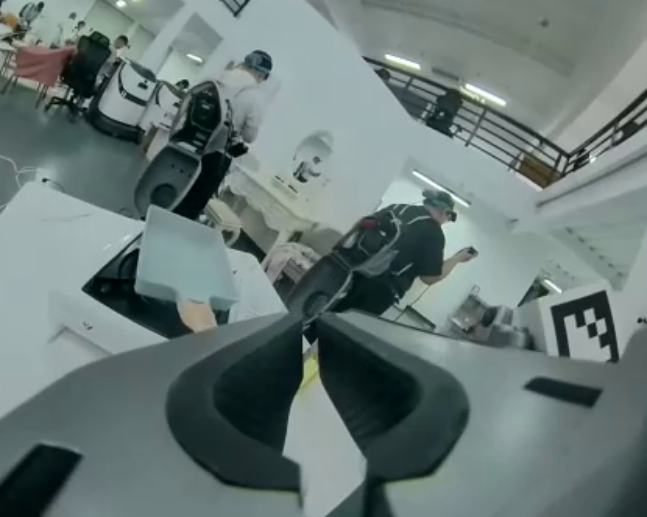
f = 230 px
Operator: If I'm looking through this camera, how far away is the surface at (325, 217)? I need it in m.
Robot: 2.29 m
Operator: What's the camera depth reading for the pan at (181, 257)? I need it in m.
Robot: 0.35 m
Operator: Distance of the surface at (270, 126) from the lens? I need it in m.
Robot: 2.38 m
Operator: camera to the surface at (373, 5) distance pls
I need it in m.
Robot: 3.47 m
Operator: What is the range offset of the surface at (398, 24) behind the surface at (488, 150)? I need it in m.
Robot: 0.65 m
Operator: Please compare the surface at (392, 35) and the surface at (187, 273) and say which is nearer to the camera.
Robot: the surface at (187, 273)
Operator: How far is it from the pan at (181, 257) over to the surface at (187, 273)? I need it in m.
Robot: 0.04 m
